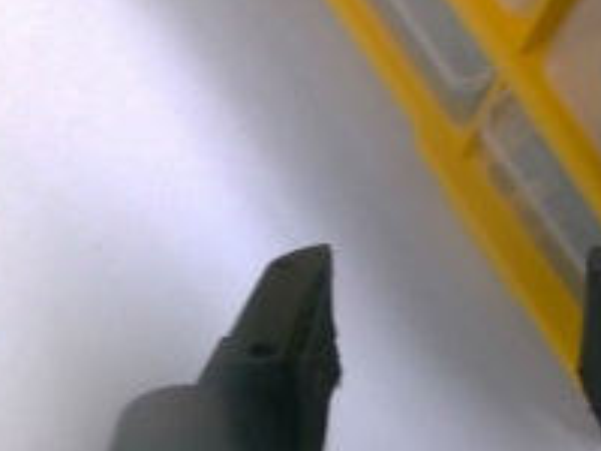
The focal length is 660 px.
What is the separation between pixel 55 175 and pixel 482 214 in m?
0.179

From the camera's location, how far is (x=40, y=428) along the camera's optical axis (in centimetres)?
27.8

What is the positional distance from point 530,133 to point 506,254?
8.6cm

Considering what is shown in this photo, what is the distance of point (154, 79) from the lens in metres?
0.297

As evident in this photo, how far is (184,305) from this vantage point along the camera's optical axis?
0.280 m

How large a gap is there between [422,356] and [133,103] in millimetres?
164

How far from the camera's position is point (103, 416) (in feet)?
0.906

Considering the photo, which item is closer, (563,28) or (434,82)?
(563,28)

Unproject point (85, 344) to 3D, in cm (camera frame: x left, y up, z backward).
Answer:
(8.6, -4.9, -28.1)

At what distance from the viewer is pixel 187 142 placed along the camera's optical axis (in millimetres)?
292

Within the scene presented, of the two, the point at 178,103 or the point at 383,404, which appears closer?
the point at 383,404

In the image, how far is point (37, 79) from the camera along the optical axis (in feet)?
0.990

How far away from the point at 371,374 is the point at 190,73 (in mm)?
151

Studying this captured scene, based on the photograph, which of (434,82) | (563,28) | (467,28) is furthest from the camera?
(434,82)

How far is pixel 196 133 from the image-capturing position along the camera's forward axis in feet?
0.958

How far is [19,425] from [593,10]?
0.260 meters

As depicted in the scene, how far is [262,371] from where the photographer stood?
0.241 feet

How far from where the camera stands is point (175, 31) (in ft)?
0.986

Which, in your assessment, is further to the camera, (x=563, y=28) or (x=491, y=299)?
(x=491, y=299)

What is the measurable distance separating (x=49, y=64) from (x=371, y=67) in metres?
0.138

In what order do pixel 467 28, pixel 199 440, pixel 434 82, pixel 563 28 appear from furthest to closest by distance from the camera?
1. pixel 434 82
2. pixel 467 28
3. pixel 563 28
4. pixel 199 440

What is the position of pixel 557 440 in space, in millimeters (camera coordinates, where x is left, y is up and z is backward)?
(-107, -90, -257)

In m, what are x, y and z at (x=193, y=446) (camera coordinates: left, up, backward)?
(0.010, -0.022, -0.065)
